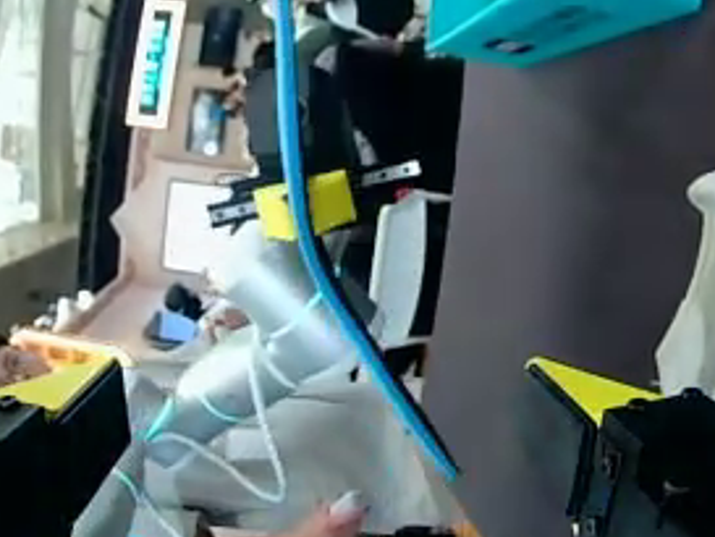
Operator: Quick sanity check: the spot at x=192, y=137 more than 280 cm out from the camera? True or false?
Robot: true
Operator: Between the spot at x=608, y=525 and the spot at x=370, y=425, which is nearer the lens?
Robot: the spot at x=608, y=525
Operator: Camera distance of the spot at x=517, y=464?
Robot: about 64.9 cm
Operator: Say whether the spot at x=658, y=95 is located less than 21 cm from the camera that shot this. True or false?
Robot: false
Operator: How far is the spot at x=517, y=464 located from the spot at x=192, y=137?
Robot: about 707.9 cm
